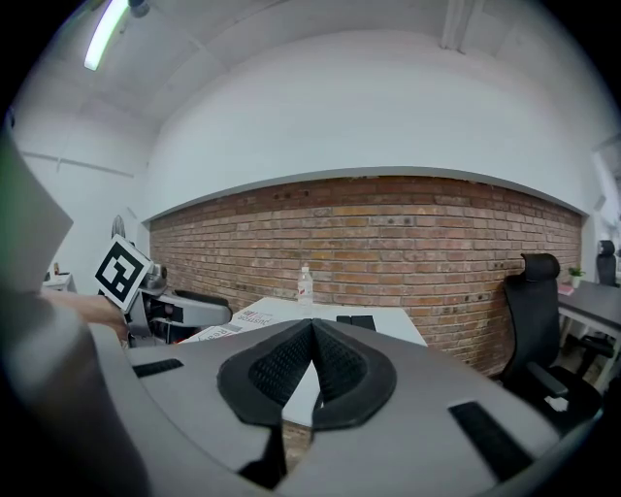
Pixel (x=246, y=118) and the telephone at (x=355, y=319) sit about 132.7 centimeters from each other.
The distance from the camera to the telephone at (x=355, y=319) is 43.2 centimeters.
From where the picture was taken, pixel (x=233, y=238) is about 98.6 centimeters away.
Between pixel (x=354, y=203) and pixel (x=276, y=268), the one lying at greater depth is pixel (x=276, y=268).
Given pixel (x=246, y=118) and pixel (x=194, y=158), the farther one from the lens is pixel (x=194, y=158).
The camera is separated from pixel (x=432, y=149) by 49.4 centimeters.
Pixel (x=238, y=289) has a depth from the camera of 97.8 centimeters.
